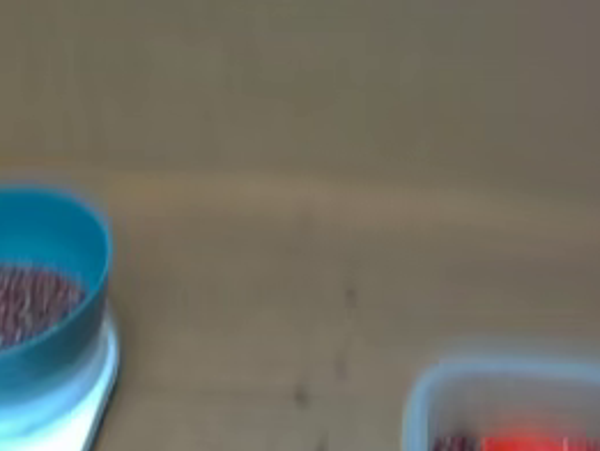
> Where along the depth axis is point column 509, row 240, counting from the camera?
about 62.7 centimeters
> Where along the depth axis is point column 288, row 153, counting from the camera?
about 69.5 centimeters
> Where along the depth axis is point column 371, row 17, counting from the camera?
about 61.5 centimeters
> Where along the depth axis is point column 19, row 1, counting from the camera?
about 63.9 centimeters
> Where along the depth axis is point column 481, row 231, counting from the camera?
about 63.7 centimeters
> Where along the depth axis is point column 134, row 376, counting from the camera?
about 49.7 centimeters
